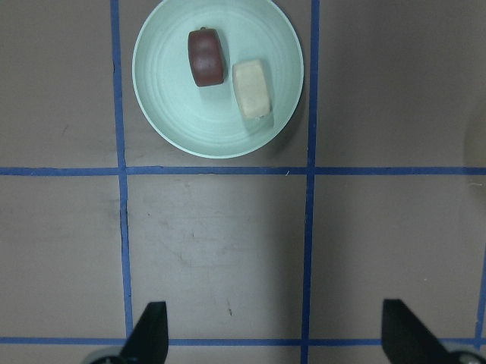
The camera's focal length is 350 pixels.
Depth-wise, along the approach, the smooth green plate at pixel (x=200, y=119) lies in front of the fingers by 29.2cm.
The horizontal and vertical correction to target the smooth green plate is 6.9cm to the left and 10.7cm up.
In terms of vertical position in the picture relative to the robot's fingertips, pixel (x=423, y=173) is further up.
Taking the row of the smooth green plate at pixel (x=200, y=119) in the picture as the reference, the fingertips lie below it.
